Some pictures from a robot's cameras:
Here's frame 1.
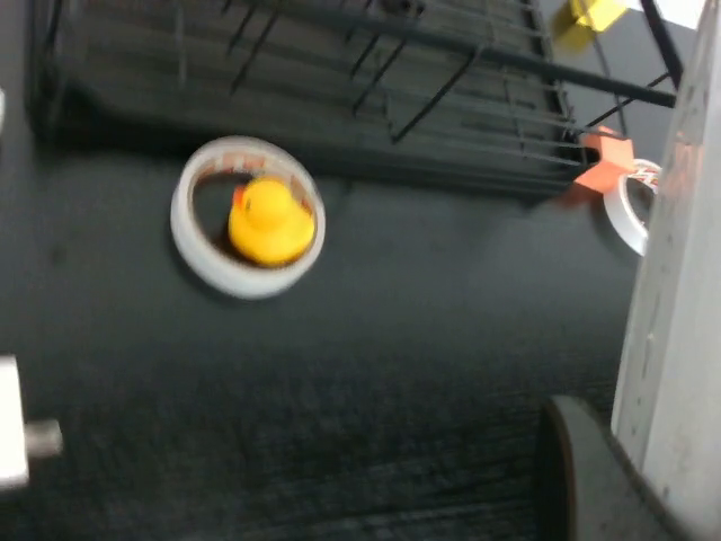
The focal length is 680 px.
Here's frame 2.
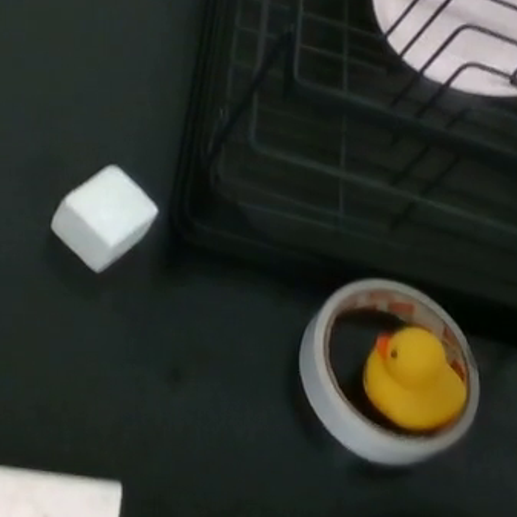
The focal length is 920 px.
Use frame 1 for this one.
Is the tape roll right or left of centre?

Left.

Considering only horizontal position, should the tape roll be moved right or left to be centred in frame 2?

Left.

